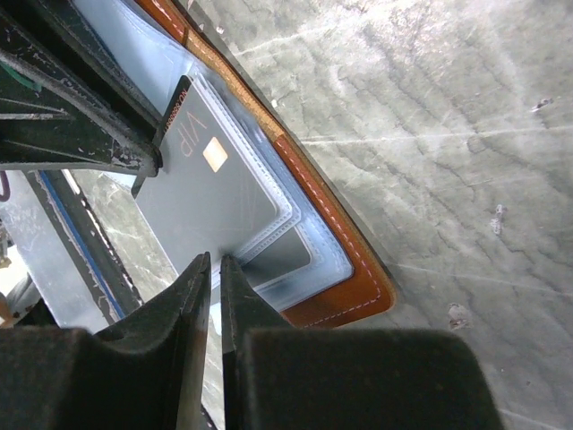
Operator: I need the dark grey VIP card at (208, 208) at the brown cover at (358, 297). Do I move it left or right in the picture?
Robot: right
Operator: To be placed on the brown cover at (358, 297), does the dark grey VIP card have to go down or up in the frame?
Robot: down
